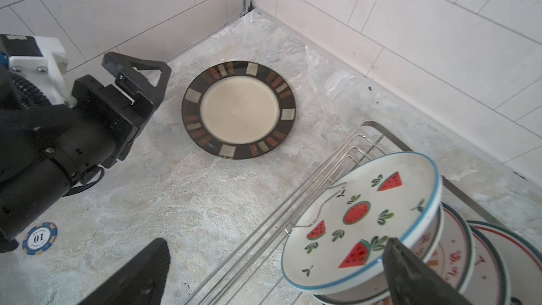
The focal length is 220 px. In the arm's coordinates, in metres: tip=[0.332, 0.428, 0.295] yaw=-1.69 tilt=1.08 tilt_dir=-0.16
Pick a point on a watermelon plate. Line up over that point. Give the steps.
Watermelon plate: at (361, 216)
Going straight down, the gripper lands at: (259, 278)
Error right in the image ≈ 0.107 m
Error up in the image ≈ 0.048 m
Image right, in the arm's axes = (cos(yaw), sin(yaw)) = (cos(-1.69), sin(-1.69)) = (-0.119, -0.993)
Image up, in the arm's axes = (-sin(yaw), cos(yaw)) = (0.993, -0.119)
Move = error right · image right + error up · image up = 0.107 · (-0.119, -0.993) + 0.048 · (0.993, -0.119) = (0.035, -0.112) m
Target = tip + move = (0.332, 0.428) + (0.035, -0.112) = (0.367, 0.316) m
Distance to move = √(0.035² + (-0.112)²) = 0.117 m
Lined up to begin with (within 0.02 m)? 0.117 ≥ 0.02, so no
